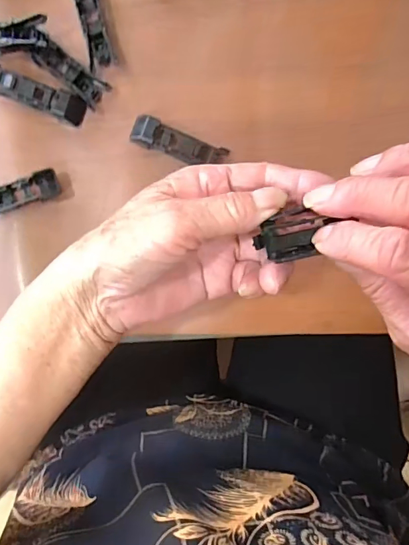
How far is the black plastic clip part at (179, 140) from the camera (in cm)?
31.3
